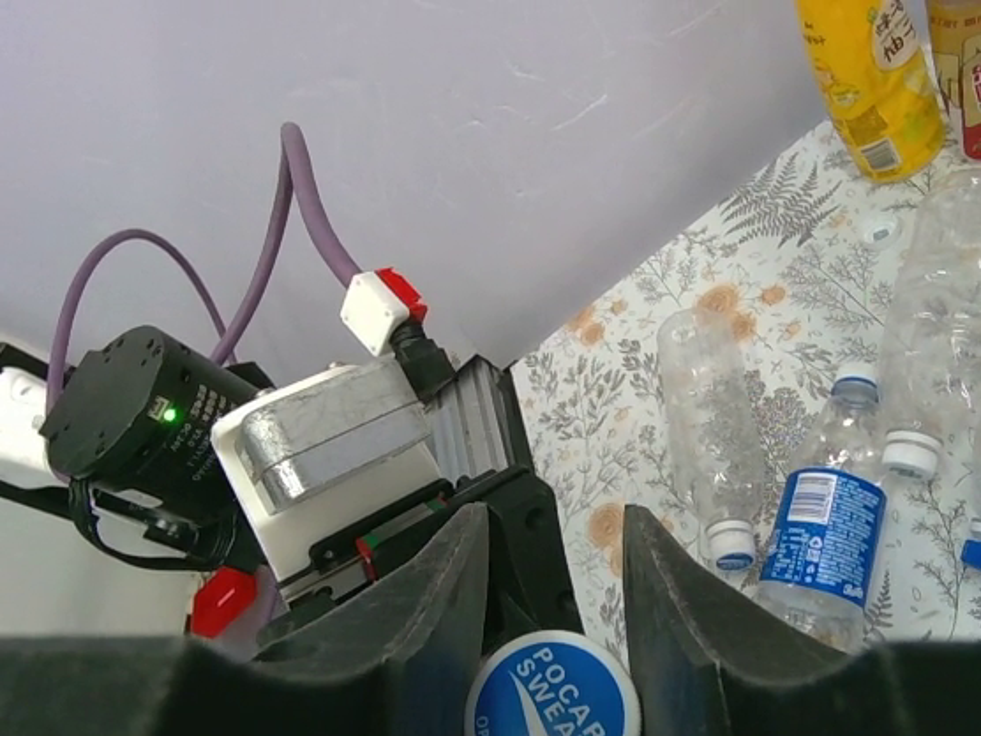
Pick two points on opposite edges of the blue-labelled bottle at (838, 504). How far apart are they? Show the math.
True size ≈ 5.9 cm
Edge pixels: (783, 495), (883, 512)
Size in the image = √((883 − 783)² + (512 − 495)²) = 101 px
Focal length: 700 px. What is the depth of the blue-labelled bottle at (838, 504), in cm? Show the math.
Distance = focal length × true size / size in the image = 700 × 5.9 / 101 = 40.9 cm
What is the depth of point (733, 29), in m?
0.625
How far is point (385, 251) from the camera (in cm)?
70.0
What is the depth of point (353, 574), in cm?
20.8
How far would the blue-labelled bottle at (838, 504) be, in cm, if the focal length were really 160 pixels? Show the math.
Distance = focal length × true size / size in the image = 160 × 5.9 / 101 = 9.3 cm
